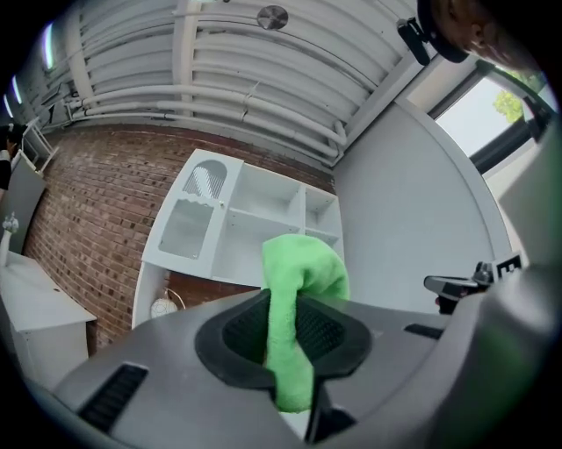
Quick one: depth of the cloth @ (291, 318)?
Answer:
Approximately 3.7 inches.
Depth to the spot at (299, 187), please.
Answer:
Approximately 34.1 inches.
Of the spot at (288, 310) and the spot at (217, 232), which one is farther from the camera?
Answer:
The spot at (217, 232).
What's the distance from my viewpoint to the spot at (269, 175)?
Answer:
Approximately 32.1 inches.
Estimate depth: the spot at (250, 149).
Answer:
Approximately 49.4 inches.
How far from the spot at (288, 310) is the cloth @ (291, 318)?
Answer:
Approximately 0.3 inches.
